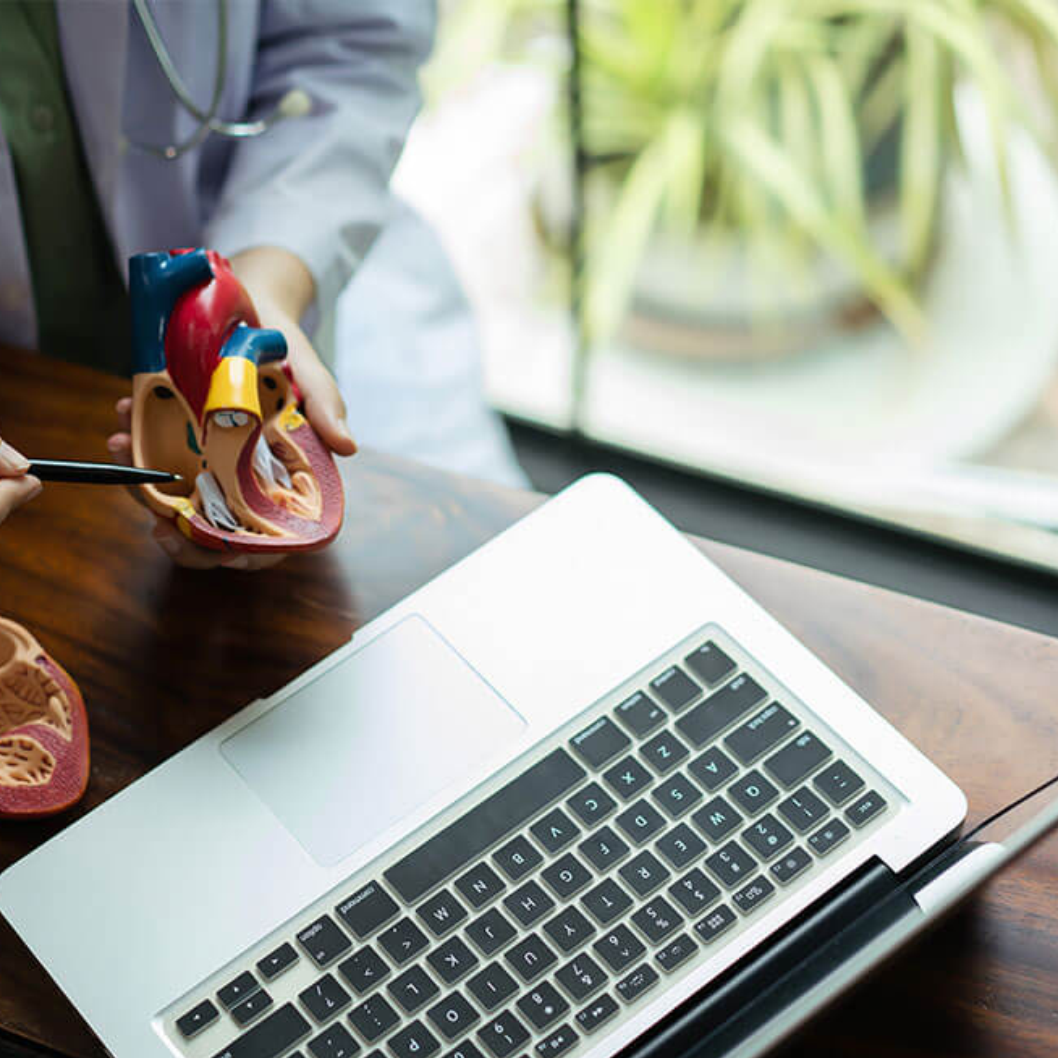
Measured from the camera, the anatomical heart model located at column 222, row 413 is 0.810 meters away.
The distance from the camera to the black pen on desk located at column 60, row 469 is 0.840 meters.
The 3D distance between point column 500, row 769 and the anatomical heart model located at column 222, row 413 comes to 0.181 meters.
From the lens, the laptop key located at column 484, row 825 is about 0.823 meters away.
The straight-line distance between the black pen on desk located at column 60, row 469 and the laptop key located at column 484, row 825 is 0.221 meters.
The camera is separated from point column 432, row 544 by 0.921 meters.
